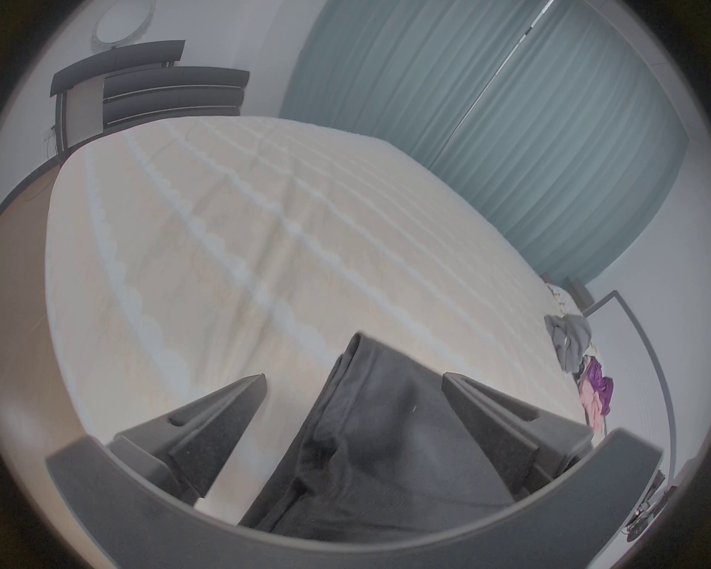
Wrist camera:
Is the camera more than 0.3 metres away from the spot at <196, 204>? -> No.
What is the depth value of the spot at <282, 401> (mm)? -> 100 millimetres.
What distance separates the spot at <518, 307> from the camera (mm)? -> 372 millimetres.
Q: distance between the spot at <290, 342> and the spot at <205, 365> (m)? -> 0.056 metres.
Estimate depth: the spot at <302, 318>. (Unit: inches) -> 5.4 inches.
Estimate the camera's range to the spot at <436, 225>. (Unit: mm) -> 385 millimetres.
